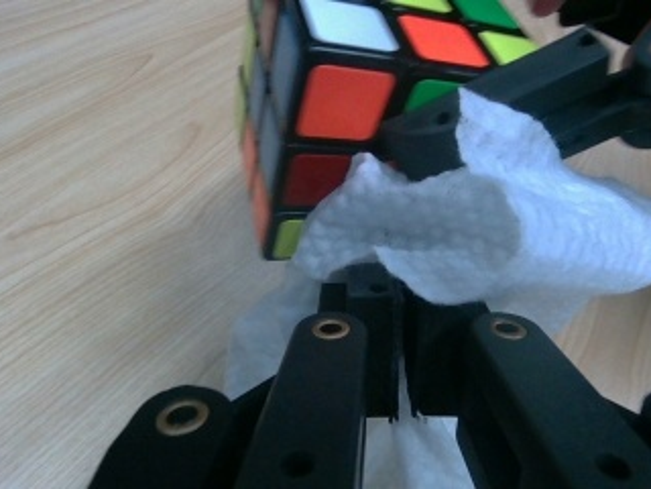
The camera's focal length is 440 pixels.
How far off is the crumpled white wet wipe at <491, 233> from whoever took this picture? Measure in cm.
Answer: 7 centimeters
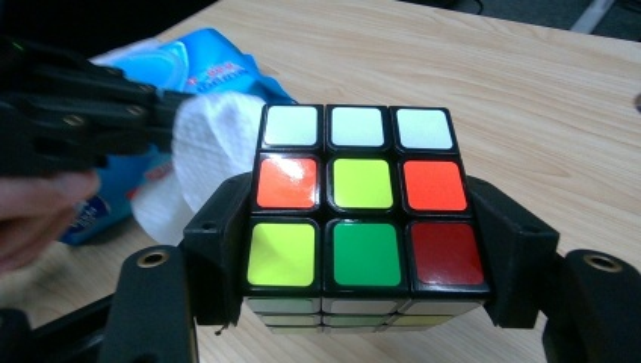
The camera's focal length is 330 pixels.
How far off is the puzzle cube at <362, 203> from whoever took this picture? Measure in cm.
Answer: 7 centimeters
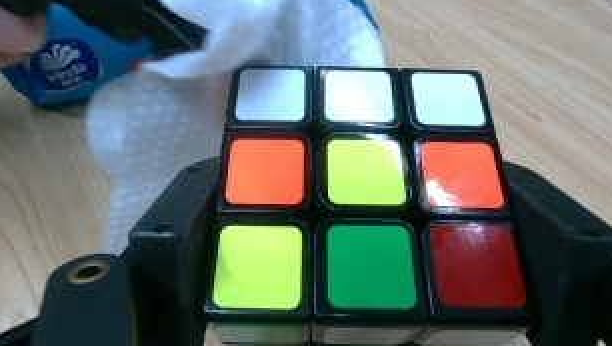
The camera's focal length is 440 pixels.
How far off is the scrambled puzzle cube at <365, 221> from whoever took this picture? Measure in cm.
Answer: 7 centimeters
